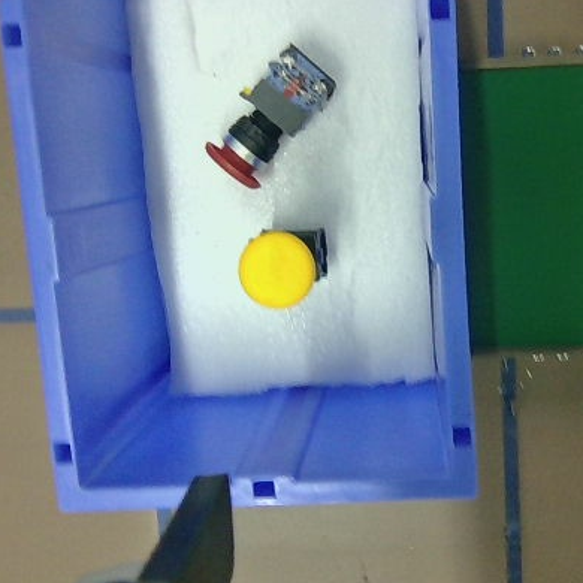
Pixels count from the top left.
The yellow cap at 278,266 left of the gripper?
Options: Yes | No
Yes
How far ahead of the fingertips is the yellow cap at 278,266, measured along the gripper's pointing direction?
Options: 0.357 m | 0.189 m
0.189 m
